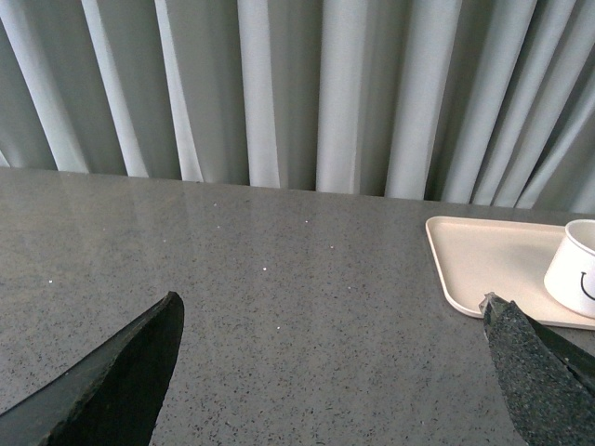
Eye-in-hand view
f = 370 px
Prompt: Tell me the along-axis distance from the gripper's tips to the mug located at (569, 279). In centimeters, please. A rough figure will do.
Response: 25 centimeters in the pointing direction.

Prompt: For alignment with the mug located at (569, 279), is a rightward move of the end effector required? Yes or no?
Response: Yes

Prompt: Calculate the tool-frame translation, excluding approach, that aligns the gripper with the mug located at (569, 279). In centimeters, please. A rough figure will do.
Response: Shift 29 centimeters right and 18 centimeters down.

